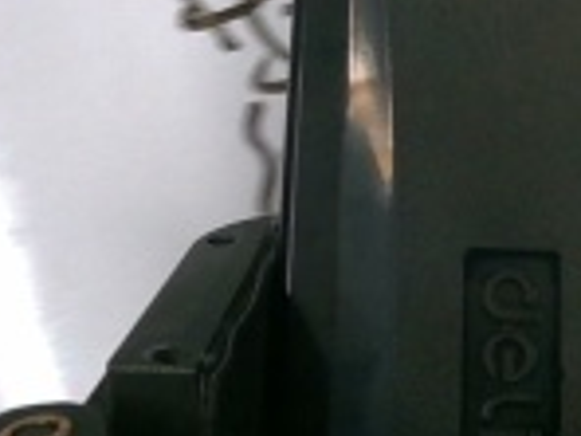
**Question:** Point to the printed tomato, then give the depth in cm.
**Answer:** no printed tomato visible

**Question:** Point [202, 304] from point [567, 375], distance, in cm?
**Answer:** 3.3

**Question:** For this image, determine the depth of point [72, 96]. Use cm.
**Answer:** 12.6

